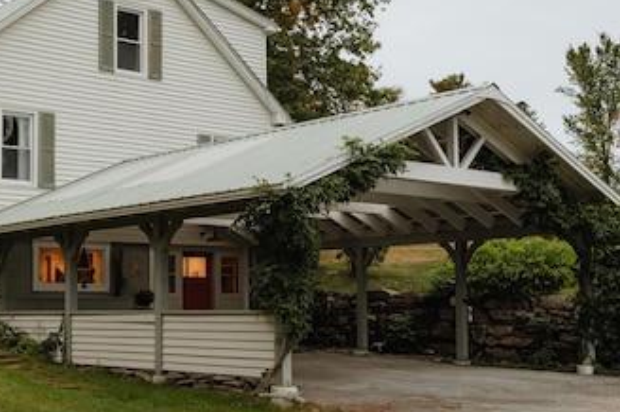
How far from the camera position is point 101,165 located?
20.5m

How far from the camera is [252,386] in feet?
45.9

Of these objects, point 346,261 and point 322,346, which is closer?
point 322,346

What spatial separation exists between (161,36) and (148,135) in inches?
85.3

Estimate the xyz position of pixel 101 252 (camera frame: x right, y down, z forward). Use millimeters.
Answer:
(-4200, 932, 20179)

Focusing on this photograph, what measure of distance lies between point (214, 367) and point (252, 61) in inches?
571

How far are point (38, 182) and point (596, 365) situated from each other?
10727 mm

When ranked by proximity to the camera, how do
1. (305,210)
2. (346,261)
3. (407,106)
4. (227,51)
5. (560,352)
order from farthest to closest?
1. (346,261)
2. (227,51)
3. (560,352)
4. (407,106)
5. (305,210)

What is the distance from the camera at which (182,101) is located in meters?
22.0

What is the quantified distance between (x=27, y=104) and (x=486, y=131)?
923 centimetres

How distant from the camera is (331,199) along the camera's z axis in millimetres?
12438

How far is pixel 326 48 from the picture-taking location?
31.2m

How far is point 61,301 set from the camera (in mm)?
19414

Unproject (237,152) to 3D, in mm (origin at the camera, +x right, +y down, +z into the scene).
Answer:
(-1147, -848, 15896)

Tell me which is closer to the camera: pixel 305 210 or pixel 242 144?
pixel 305 210

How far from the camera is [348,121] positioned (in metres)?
15.2

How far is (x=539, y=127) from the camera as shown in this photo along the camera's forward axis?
1516cm

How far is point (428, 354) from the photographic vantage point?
20852mm

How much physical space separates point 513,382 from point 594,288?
2.27m

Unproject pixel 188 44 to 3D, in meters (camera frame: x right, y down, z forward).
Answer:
(-2.68, -3.56, 22.14)

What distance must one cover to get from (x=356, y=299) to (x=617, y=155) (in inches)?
1282

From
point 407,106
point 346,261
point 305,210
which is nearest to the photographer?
point 305,210

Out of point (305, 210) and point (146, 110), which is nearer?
point (305, 210)
